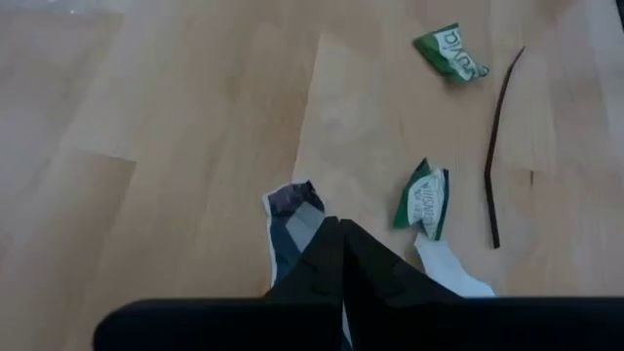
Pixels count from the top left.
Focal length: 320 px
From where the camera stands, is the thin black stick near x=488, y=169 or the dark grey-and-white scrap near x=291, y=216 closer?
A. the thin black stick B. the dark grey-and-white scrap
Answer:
B. the dark grey-and-white scrap
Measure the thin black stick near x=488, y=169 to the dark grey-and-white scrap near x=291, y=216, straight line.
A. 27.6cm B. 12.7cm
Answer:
B. 12.7cm
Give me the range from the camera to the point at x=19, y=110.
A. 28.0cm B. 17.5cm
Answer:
B. 17.5cm
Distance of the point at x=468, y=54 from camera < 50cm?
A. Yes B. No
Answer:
A. Yes
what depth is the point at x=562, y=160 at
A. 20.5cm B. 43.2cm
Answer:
A. 20.5cm
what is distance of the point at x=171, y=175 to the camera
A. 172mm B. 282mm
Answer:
A. 172mm
